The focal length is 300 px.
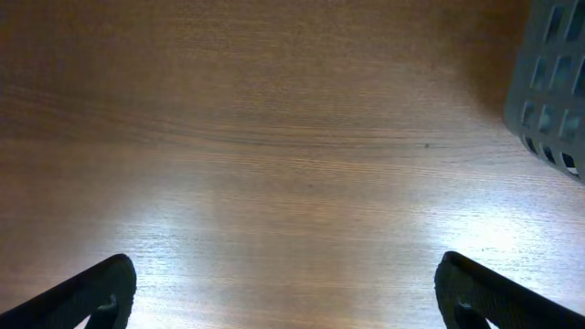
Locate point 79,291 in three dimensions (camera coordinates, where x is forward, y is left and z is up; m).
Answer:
(0.069, 0.050, -0.030)

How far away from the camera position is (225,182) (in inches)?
12.96

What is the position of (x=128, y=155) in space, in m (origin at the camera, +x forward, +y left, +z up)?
(0.323, 0.181, 0.010)

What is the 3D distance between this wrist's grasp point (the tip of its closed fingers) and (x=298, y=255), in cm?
27.2

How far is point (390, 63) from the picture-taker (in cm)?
28.3

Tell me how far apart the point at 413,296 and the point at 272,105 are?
0.292 metres

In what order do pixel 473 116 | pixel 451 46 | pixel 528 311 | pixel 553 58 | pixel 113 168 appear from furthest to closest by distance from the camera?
pixel 113 168, pixel 473 116, pixel 451 46, pixel 553 58, pixel 528 311

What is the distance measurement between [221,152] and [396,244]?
226 mm

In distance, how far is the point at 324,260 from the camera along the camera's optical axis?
1.176 feet

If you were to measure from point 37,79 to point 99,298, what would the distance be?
0.331m

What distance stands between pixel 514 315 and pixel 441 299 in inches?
1.18

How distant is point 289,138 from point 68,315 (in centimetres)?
25.6

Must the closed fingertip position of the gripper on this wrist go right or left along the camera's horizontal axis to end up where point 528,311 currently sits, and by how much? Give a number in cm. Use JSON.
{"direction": "right", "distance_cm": 5.1}

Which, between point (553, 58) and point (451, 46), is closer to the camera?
point (553, 58)

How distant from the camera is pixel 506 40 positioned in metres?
0.272

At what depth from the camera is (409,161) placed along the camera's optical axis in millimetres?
314

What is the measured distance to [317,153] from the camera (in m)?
0.314

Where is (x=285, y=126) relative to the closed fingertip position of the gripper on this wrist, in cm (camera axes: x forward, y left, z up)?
(21.1, 0.7, 7.4)

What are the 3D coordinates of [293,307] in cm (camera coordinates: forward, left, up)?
(38.3, 0.0, -18.4)

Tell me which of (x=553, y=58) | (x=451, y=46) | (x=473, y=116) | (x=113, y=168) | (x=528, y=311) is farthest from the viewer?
(x=113, y=168)

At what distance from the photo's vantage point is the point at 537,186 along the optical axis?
1.042 feet

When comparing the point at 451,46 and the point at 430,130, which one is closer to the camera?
the point at 451,46

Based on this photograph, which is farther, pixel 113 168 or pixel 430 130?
pixel 113 168

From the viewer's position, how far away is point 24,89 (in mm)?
304

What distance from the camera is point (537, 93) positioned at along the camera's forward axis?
0.776 feet

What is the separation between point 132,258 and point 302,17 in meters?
0.341

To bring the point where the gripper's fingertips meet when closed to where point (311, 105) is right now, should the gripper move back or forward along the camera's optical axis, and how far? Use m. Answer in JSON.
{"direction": "forward", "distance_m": 0.203}
